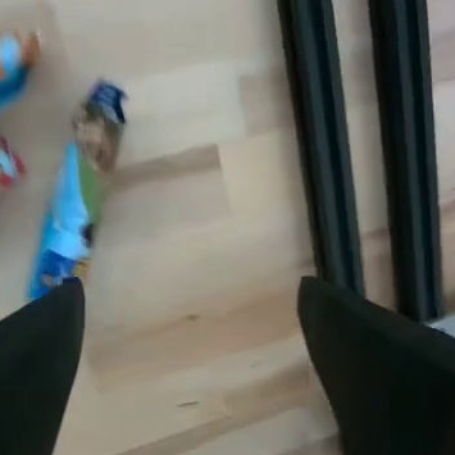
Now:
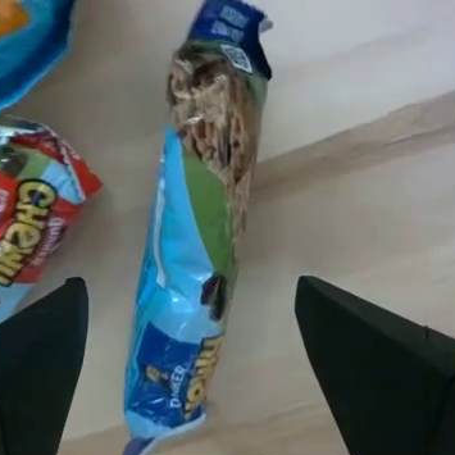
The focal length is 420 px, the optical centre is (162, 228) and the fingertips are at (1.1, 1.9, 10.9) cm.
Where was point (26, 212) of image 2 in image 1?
out of view
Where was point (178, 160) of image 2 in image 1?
[74, 157]
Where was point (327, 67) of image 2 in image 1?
[153, 122]
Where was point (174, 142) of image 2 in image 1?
[73, 147]
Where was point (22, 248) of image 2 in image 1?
out of view
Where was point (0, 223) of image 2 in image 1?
out of view
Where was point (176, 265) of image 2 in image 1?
[67, 214]
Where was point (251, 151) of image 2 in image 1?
[112, 159]
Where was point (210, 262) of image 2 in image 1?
[87, 213]
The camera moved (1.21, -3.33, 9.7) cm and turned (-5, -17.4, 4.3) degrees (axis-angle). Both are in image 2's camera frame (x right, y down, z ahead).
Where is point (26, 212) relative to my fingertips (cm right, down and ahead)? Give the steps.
Match in image 1: out of view, so can't triangulate
Estimated depth ≈ 11.4 cm
Right of the camera = (x - centre x) × depth / focal length = (26 - 162) × 11.4 / 420 = -3.7 cm
Down from the camera = (y - centre y) × depth / focal length = (212 - 228) × 11.4 / 420 = -0.4 cm
From the fingertips = (right, down, depth) - fingertips = (-3.7, -0.4, 11.4) - (1.1, 1.9, 10.9) = (-4.8, -2.3, 0.5) cm
Between the fingers? no
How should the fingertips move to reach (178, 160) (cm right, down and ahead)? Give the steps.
Match in image 1: (74, 157)
Lens distortion: small
Without the rotation = (74, 157) rotated by (5, 17.4, -4.3) degrees = (196, 122)
Disparity in y = 122 - 160 = -38 px
Pixels from centre = 122 - 228 = -106 px
Depth = (focal length × move down - pixels from centre × move ahead) / disparity = (420 × (-3.33) - (-106) × 9.7) / (-38) = (-1398.6 - (-1028.2)) / (-38) = -370.4 / (-38) = 9.7 cm
Right of the camera = (x - centre x) × depth / focal length = (178 - 162) × 9.7 / 420 = 0.4 cm
Down from the camera = (y - centre y) × depth / focal length = (160 - 228) × 9.7 / 420 = -1.6 cm
From the fingertips = (right, down, depth) - fingertips = (0.4, -1.6, 9.7) - (1.1, 1.9, 10.9) = (-0.7, -3.5, -1.2) cm
Between the fingers? no
